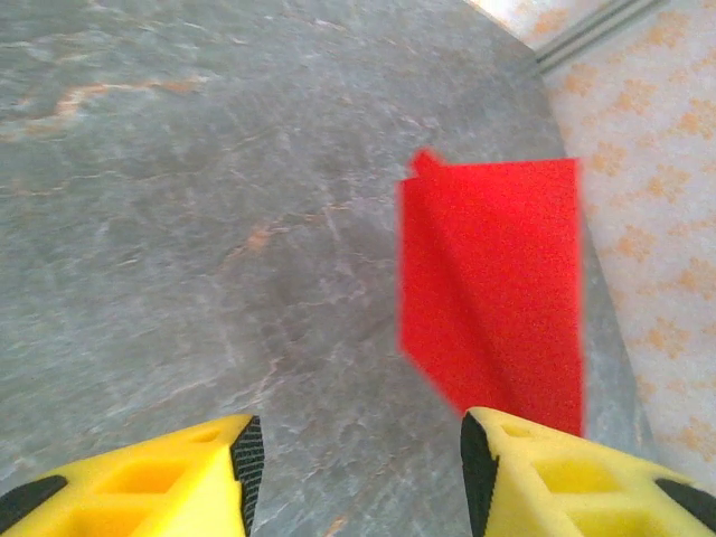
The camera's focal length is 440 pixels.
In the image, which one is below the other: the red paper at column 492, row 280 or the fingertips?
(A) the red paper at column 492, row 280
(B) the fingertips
(B) the fingertips

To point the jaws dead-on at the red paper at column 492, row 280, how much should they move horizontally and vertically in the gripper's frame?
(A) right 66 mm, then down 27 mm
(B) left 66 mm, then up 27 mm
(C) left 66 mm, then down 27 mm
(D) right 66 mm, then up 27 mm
(A) right 66 mm, then down 27 mm

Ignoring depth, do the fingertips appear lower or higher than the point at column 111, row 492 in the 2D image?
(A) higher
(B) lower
(A) higher

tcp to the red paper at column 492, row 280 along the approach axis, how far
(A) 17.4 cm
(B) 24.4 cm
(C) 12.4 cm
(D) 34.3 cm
(C) 12.4 cm

